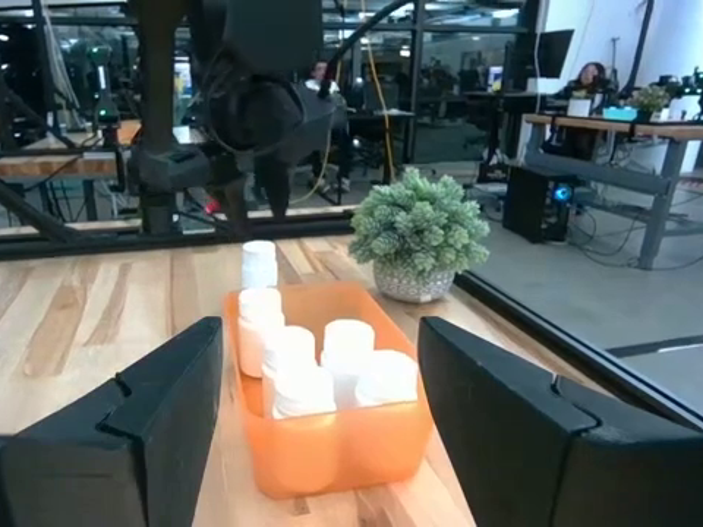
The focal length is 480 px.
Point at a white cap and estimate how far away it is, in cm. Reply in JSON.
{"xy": [303, 382], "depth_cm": 30.4}
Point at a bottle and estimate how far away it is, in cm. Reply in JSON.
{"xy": [261, 300], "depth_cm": 40.3}
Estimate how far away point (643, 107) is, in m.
2.97
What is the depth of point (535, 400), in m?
0.07
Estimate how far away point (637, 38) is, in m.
3.90
